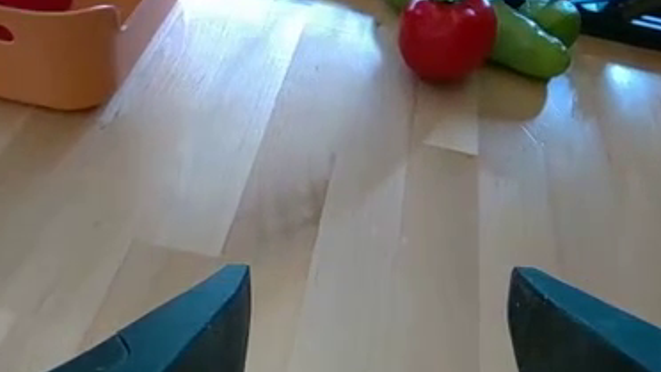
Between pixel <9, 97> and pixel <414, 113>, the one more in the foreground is pixel <9, 97>.
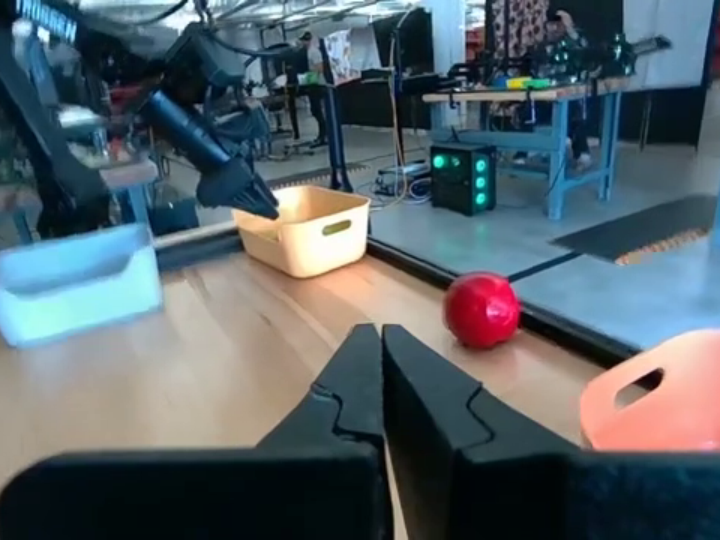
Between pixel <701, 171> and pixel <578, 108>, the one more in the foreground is pixel <578, 108>.
